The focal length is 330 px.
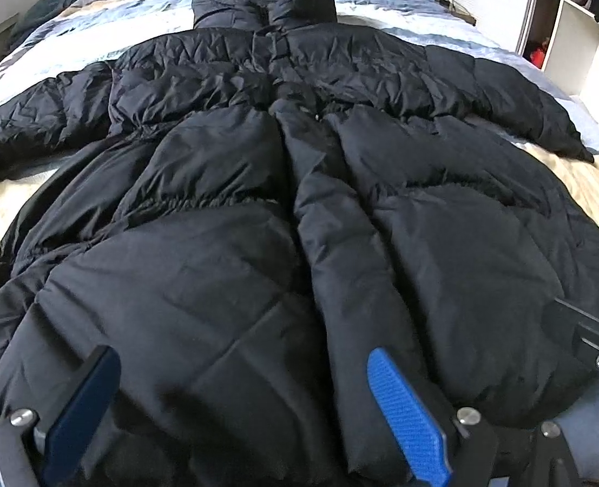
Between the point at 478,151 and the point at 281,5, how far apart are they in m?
0.459

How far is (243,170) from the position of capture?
0.739 ft

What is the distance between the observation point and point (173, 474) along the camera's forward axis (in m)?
0.090

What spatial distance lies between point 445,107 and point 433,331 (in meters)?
0.295

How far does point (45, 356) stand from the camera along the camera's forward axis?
110mm

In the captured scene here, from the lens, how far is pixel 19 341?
0.114 meters

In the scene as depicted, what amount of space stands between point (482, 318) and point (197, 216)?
6.69 inches

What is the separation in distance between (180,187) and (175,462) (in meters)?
0.176

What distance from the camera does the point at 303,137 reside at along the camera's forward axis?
26.3cm

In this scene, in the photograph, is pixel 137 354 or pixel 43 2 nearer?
pixel 137 354

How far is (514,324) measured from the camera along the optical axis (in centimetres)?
15.2

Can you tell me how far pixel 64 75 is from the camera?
0.370 meters

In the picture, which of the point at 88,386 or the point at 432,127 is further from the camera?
the point at 432,127

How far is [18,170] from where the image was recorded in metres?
0.301

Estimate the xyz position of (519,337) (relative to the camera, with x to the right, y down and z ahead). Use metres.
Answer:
(0.123, 0.049, 0.148)

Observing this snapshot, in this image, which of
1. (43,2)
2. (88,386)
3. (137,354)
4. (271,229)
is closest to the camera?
(88,386)

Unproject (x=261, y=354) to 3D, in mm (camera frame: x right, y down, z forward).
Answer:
(-14, 44, 127)

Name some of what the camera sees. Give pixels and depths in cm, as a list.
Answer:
- long black puffer coat [249,226]: 18.3 cm
